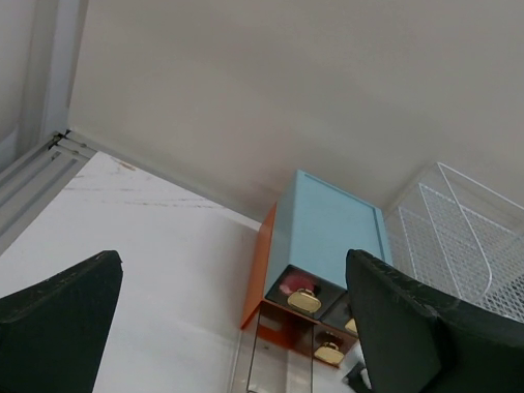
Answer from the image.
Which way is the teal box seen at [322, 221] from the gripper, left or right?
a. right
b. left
a
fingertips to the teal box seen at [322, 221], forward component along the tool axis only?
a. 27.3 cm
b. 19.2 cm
a
